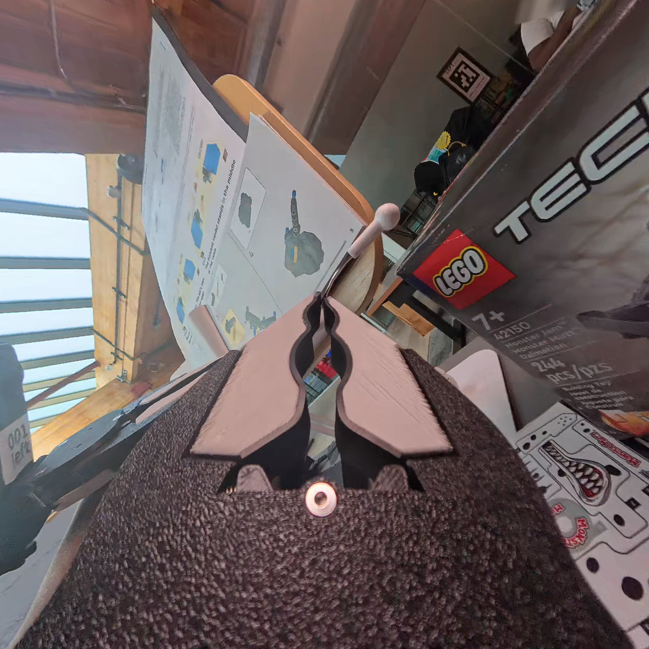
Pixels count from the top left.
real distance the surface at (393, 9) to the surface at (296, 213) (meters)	3.96
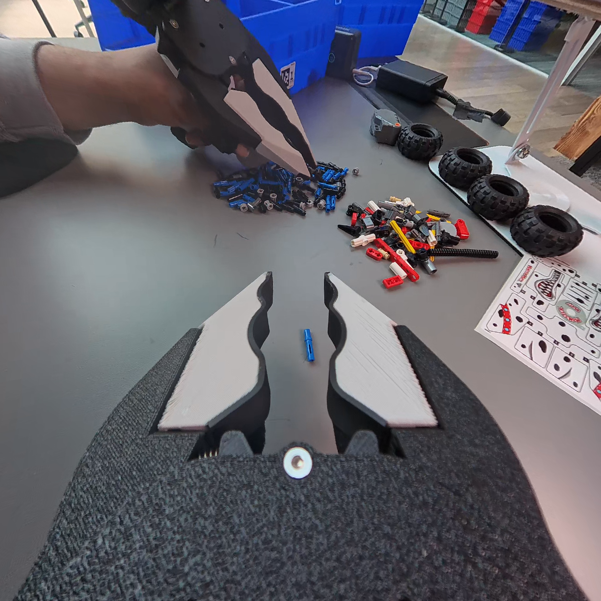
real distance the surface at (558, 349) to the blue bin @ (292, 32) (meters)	0.47
